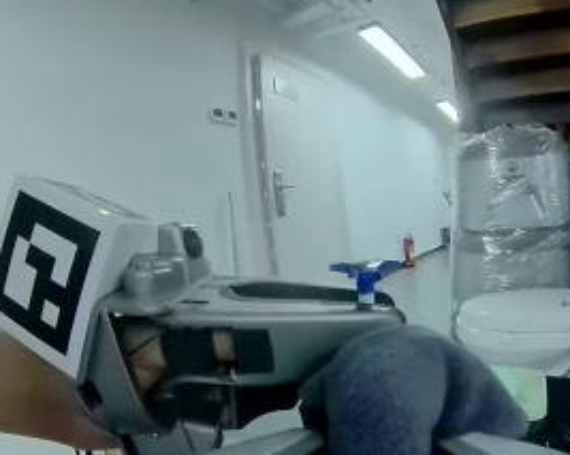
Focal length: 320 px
Operator: Locate a blue pump and estimate the distance from the camera (m). Return JSON.
Robot: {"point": [368, 283], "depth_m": 0.15}
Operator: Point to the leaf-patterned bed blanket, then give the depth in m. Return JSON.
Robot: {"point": null, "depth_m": null}
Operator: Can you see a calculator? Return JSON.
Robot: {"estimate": false}
